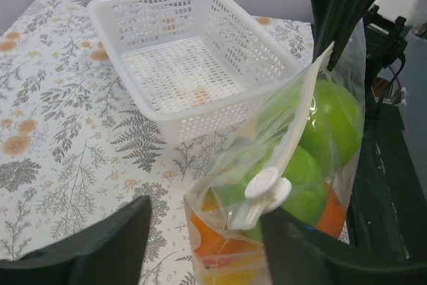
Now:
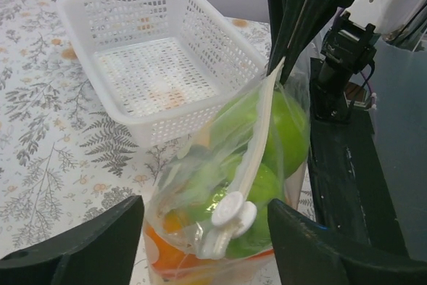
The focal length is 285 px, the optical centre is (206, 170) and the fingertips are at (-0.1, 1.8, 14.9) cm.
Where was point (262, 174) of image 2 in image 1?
[302, 157]
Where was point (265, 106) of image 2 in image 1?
[308, 89]
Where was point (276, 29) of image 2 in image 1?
[320, 15]
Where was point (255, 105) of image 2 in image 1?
[298, 90]
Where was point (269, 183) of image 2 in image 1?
[310, 167]
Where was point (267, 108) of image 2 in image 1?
[309, 91]
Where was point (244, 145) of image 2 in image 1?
[284, 127]
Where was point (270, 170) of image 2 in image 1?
[309, 155]
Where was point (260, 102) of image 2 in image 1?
[303, 87]
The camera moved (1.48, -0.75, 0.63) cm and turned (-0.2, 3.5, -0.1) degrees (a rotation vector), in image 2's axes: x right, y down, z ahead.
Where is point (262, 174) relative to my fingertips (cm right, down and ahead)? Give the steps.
Same point in image 1: (302, 157)
Lens distortion: small
Without the rotation = (302, 157) rotated by (0.2, -3.5, 0.1) degrees = (283, 156)
Shift in x = 283 - 262 = 21 px
Pixels from centre = 283 - 206 = 77 px
Depth = (focal length × move right - pixels from centre × move ahead) / shift = (285 × 1.48 - 77 × 0.63) / 21 = (421.8 - 48.51) / 21 = 373.29 / 21 = 17.8 cm
Right of the camera = (x - centre x) × depth / focal length = (262 - 206) × 17.8 / 285 = 3.5 cm
Down from the camera = (y - centre y) × depth / focal length = (174 - 170) × 17.8 / 285 = 0.2 cm
Offset = (right, down, depth) - fingertips = (3.5, 0.2, 17.8) - (-0.1, 1.8, 14.9) = (3.6, -1.6, 2.9) cm
Would closing now pinch that exact spot? no
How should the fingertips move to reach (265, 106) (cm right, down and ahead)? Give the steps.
Same point in image 1: (308, 89)
Lens distortion: small
Without the rotation = (308, 89) rotated by (0.2, -3.5, 0.1) degrees = (289, 90)
Shift in x = 289 - 265 = 24 px
Pixels from centre = 289 - 206 = 83 px
Depth = (focal length × move right - pixels from centre × move ahead) / shift = (285 × 1.48 - 83 × 0.63) / 24 = (421.8 - 52.29) / 24 = 369.51 / 24 = 15.4 cm
Right of the camera = (x - centre x) × depth / focal length = (265 - 206) × 15.4 / 285 = 3.2 cm
Down from the camera = (y - centre y) × depth / focal length = (106 - 170) × 15.4 / 285 = -3.5 cm
Offset = (right, down, depth) - fingertips = (3.2, -3.5, 15.4) - (-0.1, 1.8, 14.9) = (3.3, -5.3, 0.5) cm
Would closing now pinch that exact spot? no
